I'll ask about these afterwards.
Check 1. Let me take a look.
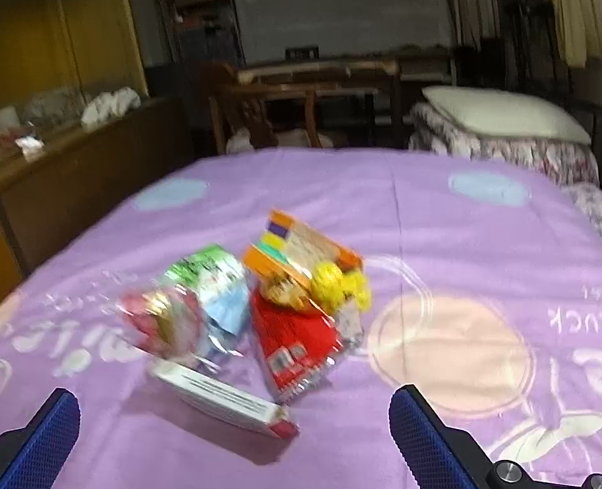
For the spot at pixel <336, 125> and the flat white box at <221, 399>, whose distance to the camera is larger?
That would be the spot at pixel <336, 125>.
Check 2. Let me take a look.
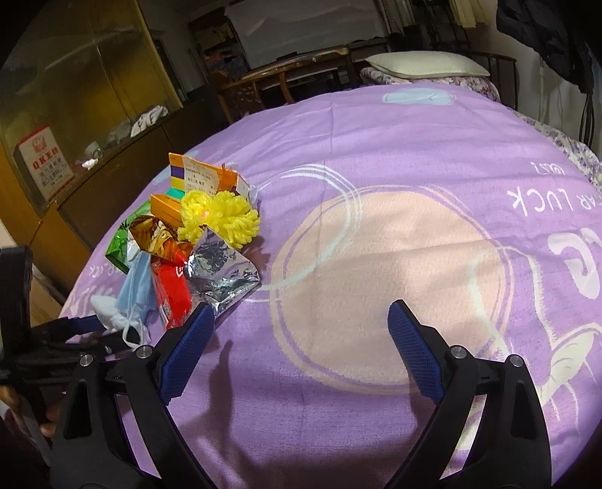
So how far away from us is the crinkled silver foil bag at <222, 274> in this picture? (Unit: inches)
5.3 inches or so.
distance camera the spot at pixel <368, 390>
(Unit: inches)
The spot at pixel <368, 390> sits about 3.5 inches away.
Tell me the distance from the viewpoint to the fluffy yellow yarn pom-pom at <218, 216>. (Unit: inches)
It's about 5.2 inches away.
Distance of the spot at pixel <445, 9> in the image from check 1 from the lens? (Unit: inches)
Roughly 109.7 inches from the viewpoint.
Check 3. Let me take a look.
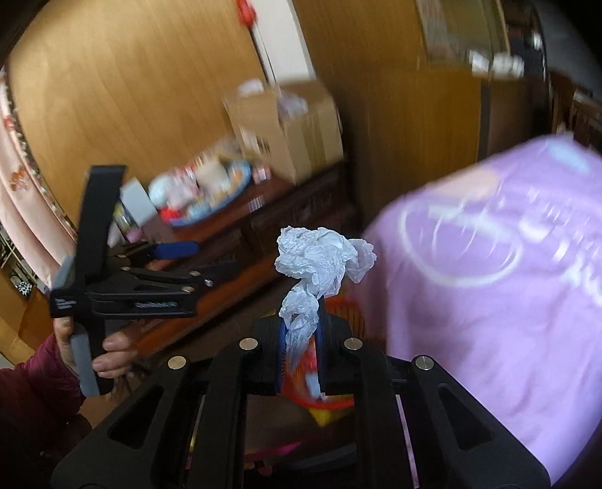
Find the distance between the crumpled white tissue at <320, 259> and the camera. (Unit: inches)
It's about 4.7 inches away.
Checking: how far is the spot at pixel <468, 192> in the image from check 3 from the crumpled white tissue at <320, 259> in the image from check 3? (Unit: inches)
About 10.8 inches.
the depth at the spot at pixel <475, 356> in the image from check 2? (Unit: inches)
About 3.1 inches from the camera.
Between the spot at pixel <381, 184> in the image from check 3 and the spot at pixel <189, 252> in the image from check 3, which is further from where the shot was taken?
The farther one is the spot at pixel <381, 184> in the image from check 3.
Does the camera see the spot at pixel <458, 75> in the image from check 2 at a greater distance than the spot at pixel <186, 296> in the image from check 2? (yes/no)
yes
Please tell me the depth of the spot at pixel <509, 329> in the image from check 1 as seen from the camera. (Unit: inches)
Roughly 12.7 inches.
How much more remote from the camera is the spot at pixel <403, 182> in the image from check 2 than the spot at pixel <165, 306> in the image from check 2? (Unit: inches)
About 2.2 inches further away.
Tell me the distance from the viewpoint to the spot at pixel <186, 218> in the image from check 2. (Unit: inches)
That's 5.3 inches.
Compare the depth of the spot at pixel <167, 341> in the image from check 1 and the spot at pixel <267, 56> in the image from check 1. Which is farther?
The spot at pixel <267, 56> in the image from check 1 is further.
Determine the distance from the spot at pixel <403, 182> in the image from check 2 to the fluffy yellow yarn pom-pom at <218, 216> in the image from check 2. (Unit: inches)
Roughly 5.9 inches.
